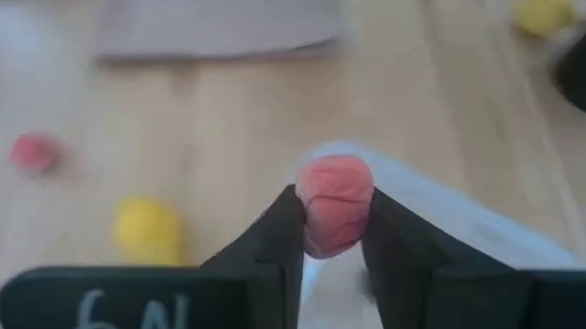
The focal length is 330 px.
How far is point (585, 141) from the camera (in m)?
0.302
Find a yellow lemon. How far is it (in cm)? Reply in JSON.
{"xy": [149, 226], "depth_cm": 21.5}
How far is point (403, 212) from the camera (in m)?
0.083
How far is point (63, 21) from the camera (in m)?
0.312
